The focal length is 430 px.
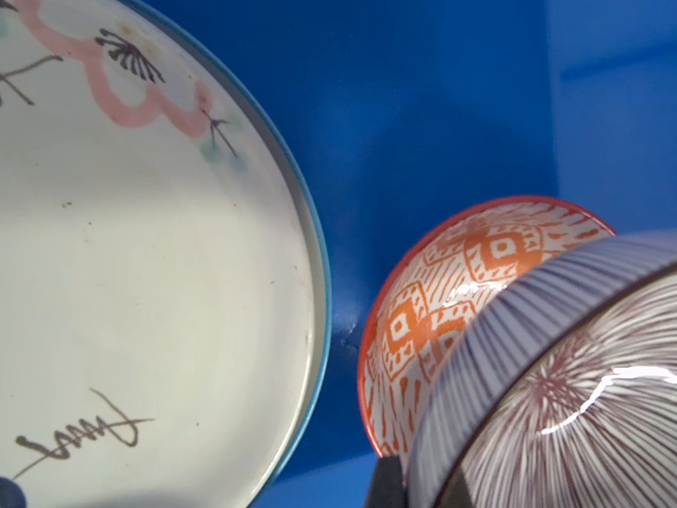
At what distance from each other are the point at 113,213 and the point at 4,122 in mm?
38

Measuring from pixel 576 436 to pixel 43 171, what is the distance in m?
0.187

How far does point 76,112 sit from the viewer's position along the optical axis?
150mm

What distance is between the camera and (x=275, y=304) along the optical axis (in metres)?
0.156

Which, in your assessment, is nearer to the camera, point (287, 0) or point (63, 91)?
point (63, 91)

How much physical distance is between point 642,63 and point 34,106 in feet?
0.659

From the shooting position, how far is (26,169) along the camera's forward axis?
6.09 inches

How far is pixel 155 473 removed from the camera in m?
0.174

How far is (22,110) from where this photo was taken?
0.150 meters

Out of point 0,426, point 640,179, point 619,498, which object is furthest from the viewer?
point 0,426

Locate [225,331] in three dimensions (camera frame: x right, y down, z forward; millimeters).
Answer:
(-38, 25, 163)

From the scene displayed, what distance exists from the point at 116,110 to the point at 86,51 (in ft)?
0.055

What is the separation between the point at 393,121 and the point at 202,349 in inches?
4.51

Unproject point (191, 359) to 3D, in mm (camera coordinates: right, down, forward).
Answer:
(-50, 35, 167)

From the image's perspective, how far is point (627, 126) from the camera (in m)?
0.148

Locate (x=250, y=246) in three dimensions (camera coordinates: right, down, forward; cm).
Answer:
(-2.8, -0.3, 15.4)

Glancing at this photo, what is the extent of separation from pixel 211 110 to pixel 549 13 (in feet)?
0.500

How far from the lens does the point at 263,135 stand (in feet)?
0.470

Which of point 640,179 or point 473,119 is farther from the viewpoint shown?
point 473,119

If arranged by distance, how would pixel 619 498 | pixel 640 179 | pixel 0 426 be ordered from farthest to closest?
pixel 0 426, pixel 640 179, pixel 619 498

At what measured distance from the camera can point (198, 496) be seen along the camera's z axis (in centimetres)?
17.0

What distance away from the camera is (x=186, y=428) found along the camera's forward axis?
0.172 metres

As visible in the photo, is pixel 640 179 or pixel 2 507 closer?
pixel 640 179
